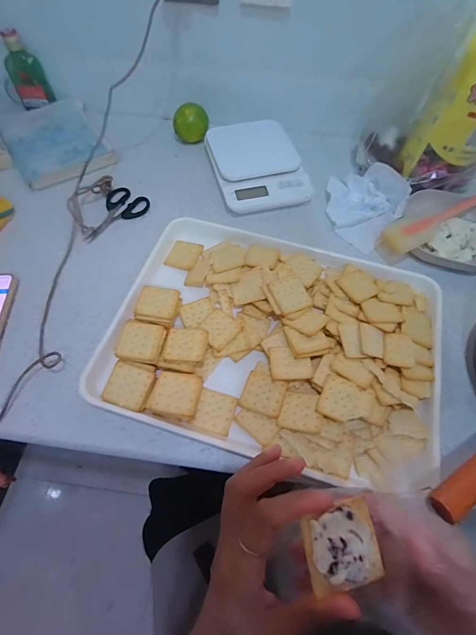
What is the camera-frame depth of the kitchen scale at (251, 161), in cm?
58.2
